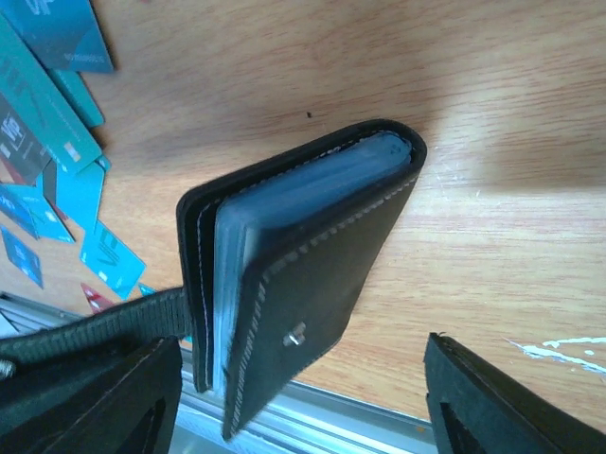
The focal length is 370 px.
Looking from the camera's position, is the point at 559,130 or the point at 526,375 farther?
the point at 526,375

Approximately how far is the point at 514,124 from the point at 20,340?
5.53 inches

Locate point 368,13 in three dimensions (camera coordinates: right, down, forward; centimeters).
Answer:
(1.9, -5.8, 10.2)

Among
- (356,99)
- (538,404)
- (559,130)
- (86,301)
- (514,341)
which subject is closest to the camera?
(538,404)

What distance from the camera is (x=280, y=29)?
0.12 metres

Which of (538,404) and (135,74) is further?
(135,74)

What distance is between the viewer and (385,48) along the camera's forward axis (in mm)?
105

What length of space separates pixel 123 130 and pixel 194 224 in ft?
0.44

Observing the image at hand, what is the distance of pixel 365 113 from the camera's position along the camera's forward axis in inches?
4.70

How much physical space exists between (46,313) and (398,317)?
0.51m

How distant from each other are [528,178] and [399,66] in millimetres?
49

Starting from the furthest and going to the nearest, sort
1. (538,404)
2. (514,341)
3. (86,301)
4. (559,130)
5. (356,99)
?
1. (86,301)
2. (514,341)
3. (356,99)
4. (559,130)
5. (538,404)

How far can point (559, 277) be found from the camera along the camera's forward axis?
119 millimetres

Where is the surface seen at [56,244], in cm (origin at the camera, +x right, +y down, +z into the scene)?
(-21.6, 1.8, 32.6)

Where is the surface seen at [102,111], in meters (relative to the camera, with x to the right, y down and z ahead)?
(-0.099, -0.057, 0.186)

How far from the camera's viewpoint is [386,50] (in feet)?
0.35

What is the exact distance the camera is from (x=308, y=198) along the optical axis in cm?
8.3

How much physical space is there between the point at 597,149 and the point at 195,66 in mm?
132

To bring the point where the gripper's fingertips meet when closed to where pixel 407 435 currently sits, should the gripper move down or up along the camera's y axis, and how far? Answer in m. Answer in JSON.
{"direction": "down", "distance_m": 0.098}

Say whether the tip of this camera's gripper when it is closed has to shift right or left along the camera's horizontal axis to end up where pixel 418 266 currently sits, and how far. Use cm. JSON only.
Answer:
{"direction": "right", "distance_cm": 4.5}

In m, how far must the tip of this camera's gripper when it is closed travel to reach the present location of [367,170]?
0.05

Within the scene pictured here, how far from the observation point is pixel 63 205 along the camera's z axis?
268 millimetres

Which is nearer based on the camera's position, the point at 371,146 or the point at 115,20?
the point at 371,146

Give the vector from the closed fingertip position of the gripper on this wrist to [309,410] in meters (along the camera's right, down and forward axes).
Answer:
(0.006, 0.103, 0.176)

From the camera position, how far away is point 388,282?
0.16m

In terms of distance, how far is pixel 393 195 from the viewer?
9.8 centimetres

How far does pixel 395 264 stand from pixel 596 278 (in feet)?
0.21
